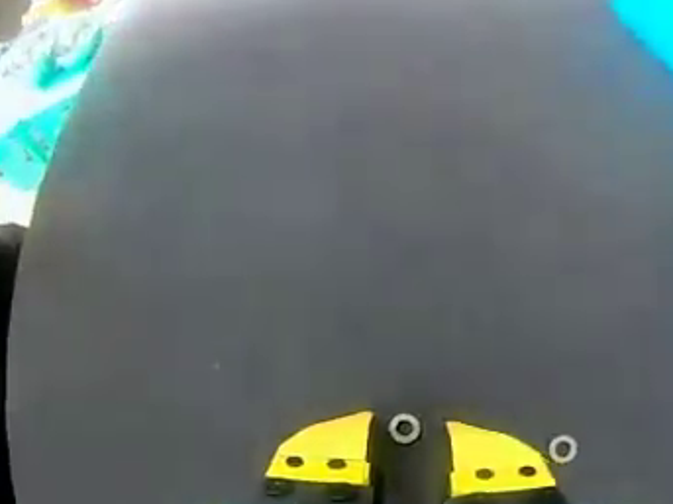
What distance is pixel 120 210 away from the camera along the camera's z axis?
18.5cm

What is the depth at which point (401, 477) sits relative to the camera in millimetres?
116

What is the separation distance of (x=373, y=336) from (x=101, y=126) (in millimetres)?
207

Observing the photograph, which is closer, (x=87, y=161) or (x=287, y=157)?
(x=287, y=157)

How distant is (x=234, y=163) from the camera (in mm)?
182

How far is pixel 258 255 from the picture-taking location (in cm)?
15.9

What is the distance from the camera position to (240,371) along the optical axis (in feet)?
0.461

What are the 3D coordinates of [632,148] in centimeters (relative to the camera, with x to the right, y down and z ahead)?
(13.3, -4.7, 15.0)

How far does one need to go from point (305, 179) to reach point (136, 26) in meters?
0.238

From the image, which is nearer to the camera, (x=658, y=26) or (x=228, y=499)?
(x=228, y=499)

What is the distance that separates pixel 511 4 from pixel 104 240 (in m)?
0.265

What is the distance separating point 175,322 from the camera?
0.153 m

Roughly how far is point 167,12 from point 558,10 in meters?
0.288

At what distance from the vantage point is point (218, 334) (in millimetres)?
148

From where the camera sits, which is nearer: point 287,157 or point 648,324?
point 648,324

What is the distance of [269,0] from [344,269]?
0.209 m

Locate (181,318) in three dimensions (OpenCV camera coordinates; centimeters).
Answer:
(-6.1, 2.6, 15.3)

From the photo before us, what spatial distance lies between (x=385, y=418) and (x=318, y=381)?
2.5 centimetres

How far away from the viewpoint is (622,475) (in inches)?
3.87

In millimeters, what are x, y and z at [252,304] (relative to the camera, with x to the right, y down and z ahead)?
(-31, 20, 151)

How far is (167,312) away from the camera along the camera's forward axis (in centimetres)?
15.6
